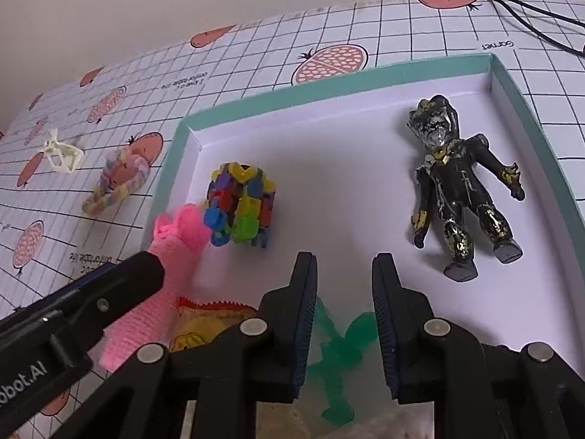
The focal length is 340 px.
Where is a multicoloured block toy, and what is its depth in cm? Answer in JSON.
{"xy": [241, 203], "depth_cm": 17.2}
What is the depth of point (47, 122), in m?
0.443
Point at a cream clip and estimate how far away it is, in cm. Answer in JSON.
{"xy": [62, 153], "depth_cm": 29.4}
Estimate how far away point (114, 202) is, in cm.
25.3
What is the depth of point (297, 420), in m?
0.110
